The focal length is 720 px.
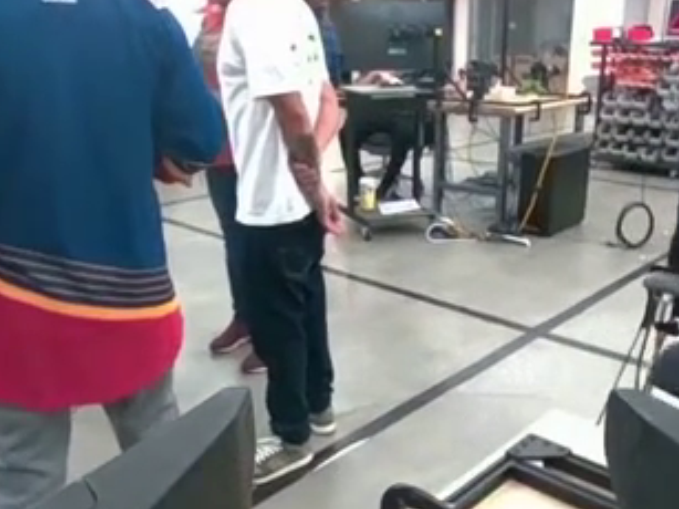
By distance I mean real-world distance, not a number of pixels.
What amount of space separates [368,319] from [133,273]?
8.522ft

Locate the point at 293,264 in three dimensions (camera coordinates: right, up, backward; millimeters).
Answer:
(-139, -33, -2189)

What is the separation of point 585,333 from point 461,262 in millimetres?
1196

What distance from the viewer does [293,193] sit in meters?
2.094

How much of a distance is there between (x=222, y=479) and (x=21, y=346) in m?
1.087

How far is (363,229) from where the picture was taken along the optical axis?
5.151 metres

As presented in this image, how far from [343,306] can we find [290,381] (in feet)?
4.922

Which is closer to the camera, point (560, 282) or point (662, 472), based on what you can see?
point (662, 472)

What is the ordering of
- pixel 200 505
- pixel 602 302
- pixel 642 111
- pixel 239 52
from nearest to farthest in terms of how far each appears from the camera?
pixel 200 505 → pixel 239 52 → pixel 602 302 → pixel 642 111

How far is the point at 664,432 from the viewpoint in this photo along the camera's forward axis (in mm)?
85

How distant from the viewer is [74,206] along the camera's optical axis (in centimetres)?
106.5

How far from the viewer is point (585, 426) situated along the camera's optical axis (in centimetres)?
96.5

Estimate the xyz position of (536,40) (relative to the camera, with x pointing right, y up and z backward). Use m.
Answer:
(1.513, 1.631, -5.513)

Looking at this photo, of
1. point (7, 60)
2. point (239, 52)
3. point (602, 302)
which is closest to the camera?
point (7, 60)

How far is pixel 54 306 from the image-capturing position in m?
1.070

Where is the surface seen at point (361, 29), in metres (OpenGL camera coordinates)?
(0.165, 1.612, -5.251)

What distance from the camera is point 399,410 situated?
278.1cm

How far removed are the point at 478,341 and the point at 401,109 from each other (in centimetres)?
201.0

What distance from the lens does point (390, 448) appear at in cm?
254.7

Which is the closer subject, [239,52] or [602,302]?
[239,52]

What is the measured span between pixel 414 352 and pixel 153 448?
326.2 cm

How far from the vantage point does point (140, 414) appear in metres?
1.249
